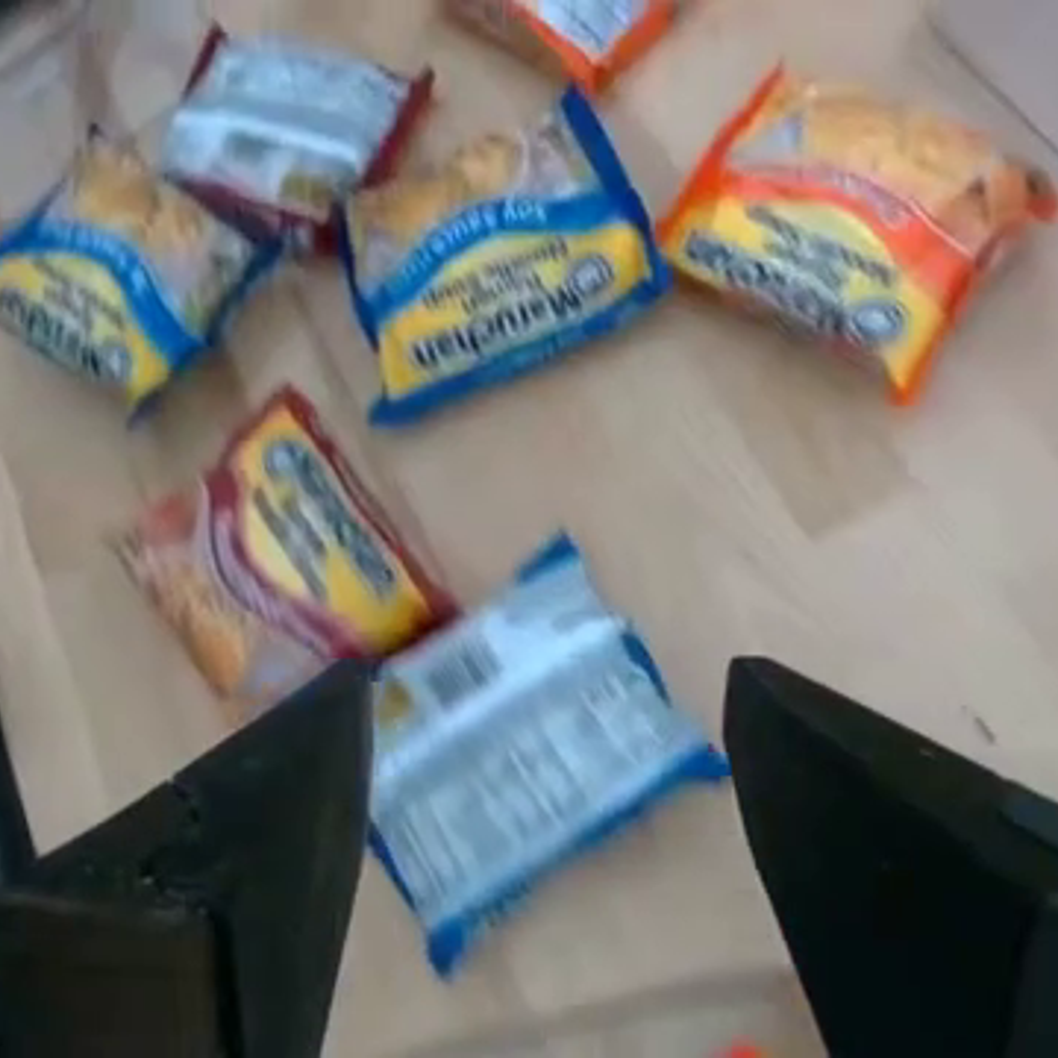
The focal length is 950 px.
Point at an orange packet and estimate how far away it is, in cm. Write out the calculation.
Pixel: (856, 204)
Endpoints: (791, 325), (927, 109)
Size in pixels = sqrt((927 - 791)^2 + (325 - 109)^2) = 255 px
Actual size: about 10.7 cm
Distance from the camera = focal length * actual size / size in pixels = 950 * 10.7 / 255 = 39.9 cm
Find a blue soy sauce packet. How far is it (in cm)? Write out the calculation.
Pixel: (539, 745)
Endpoints: (423, 643), (575, 856)
Size in pixels = sqrt((575 - 423)^2 + (856 - 643)^2) = 262 px
Actual size: about 9.8 cm
Distance from the camera = focal length * actual size / size in pixels = 950 * 9.8 / 262 = 35.5 cm
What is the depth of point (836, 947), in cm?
8.1
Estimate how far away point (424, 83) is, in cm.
48.4
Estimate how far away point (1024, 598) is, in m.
0.352
